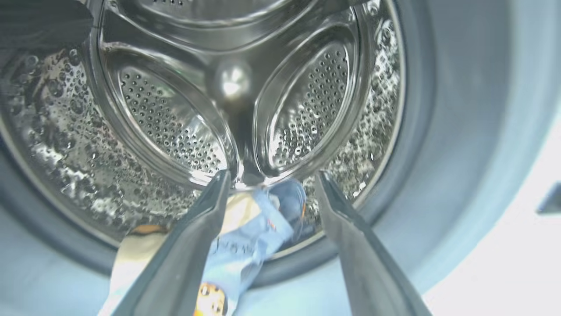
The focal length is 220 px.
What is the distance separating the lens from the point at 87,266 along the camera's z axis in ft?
0.57

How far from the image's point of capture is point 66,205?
0.20 meters

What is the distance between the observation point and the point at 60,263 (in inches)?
6.32

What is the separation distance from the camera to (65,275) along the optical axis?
0.515ft

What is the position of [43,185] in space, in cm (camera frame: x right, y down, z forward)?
(-21.2, 3.0, 18.2)

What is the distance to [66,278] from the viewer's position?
0.512 ft

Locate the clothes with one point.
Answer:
[258, 223]

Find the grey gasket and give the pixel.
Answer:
(416, 109)

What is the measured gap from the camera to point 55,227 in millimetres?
175

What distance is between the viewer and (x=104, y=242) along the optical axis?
7.84 inches

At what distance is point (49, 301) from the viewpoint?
0.14m

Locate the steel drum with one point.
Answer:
[166,123]
